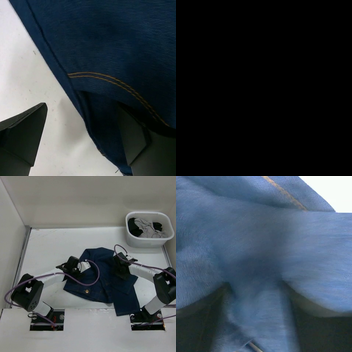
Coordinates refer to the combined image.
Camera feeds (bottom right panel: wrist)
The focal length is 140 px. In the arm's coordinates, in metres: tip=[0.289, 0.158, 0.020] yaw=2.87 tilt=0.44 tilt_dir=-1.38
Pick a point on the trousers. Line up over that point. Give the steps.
Trousers: at (252, 249)
Where the gripper would land: (255, 282)
Error right in the picture ≈ 0.000 m
Error up in the picture ≈ 0.041 m
Picture right, in the arm's axes = (cos(yaw), sin(yaw)) = (cos(2.87), sin(2.87)) = (-0.963, 0.268)
Picture up, in the arm's axes = (-sin(yaw), cos(yaw)) = (-0.268, -0.963)
Move = error right × picture right + error up × picture up = 0.000 × (-0.963, 0.268) + 0.041 × (-0.268, -0.963) = (-0.011, -0.039) m
New position = tip + move = (0.289, 0.158) + (-0.011, -0.039) = (0.278, 0.119) m
Length of the move = √((-0.011)² + (-0.039)²) = 0.041 m
Lined up before moving (within 0.02 m)? 0.041 ≥ 0.02, so no
